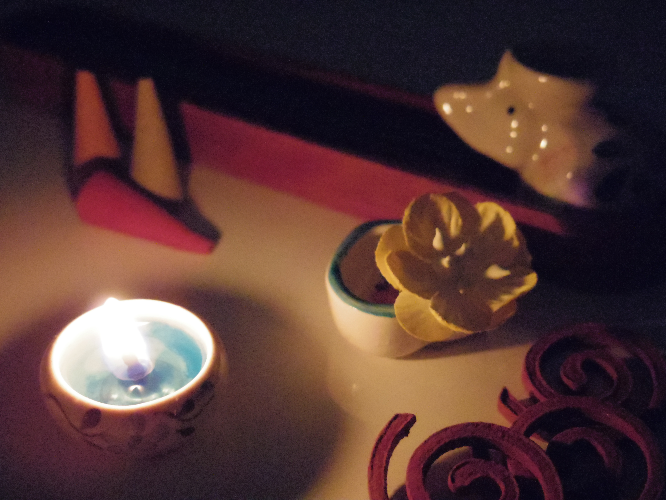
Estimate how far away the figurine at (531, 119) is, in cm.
19.8
